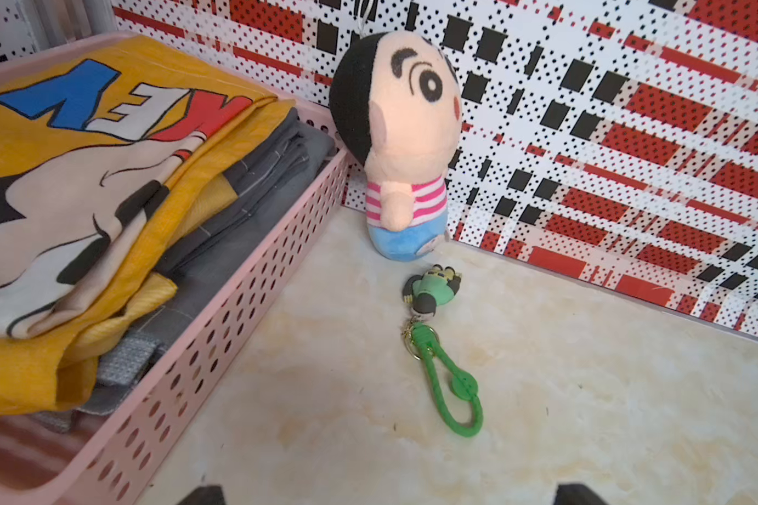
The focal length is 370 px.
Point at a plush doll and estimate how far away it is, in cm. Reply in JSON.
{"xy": [395, 87], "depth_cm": 25.4}
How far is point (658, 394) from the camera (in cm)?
34.4
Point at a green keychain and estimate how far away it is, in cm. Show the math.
Position in the image: (431, 288)
Edge pixels: (426, 272), (451, 429)
Apparent span = √((451 − 426)² + (429 − 272)²) = 159 px
Physical span ≈ 13.0 cm
Depth = focal length × physical span / apparent span = 370 × 13.0 / 159 = 30.3 cm
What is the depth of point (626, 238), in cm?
42.9
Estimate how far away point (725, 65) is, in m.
0.301
